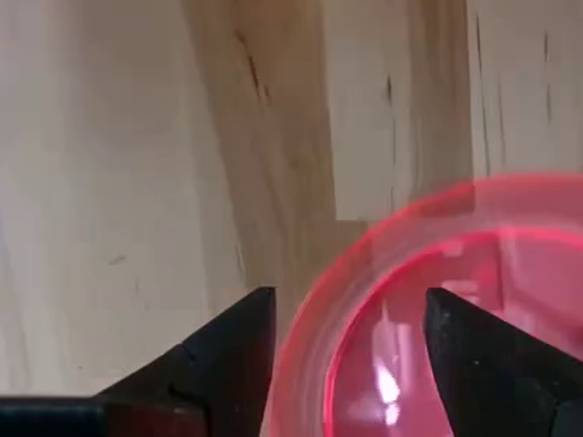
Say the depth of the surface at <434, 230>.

5.7 inches

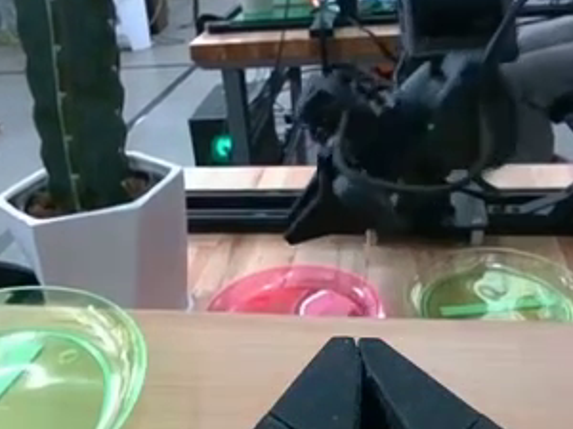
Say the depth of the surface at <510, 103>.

17.0 inches

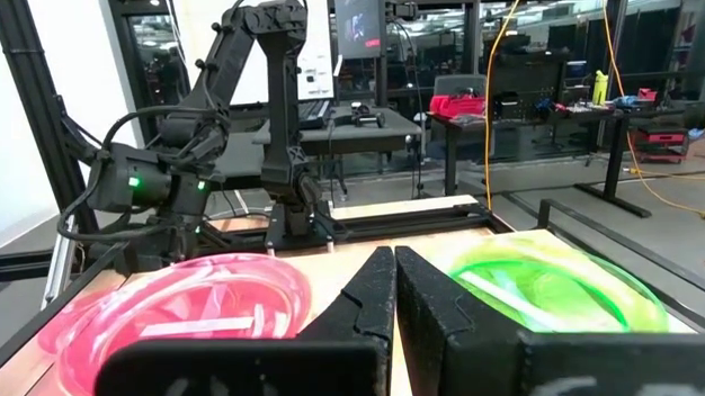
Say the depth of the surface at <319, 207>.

31.0 inches

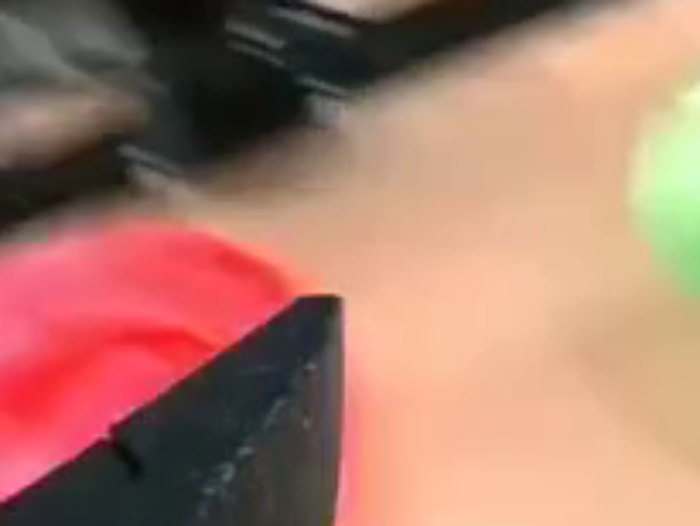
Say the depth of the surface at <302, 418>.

3.4 inches

